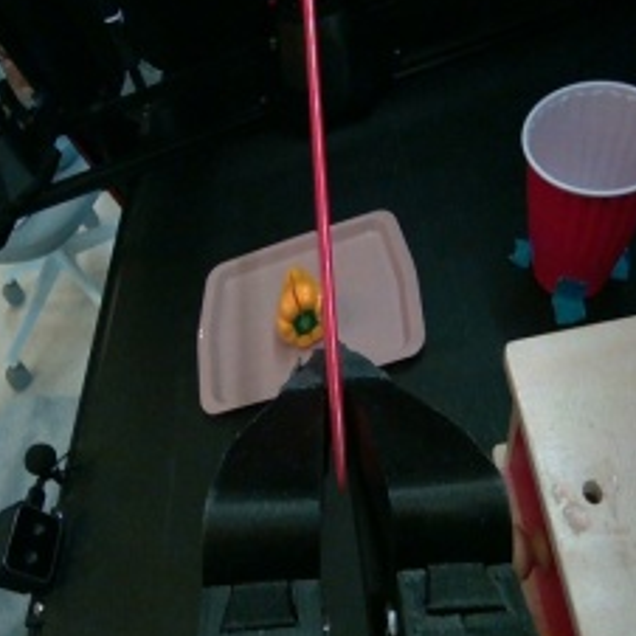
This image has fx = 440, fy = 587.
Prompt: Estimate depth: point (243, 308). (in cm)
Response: roughly 47.9 cm

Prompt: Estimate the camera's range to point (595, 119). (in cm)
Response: roughly 37.0 cm

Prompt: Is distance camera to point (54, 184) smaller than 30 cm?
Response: no

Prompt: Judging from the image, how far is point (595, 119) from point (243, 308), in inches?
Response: roughly 13.9 in

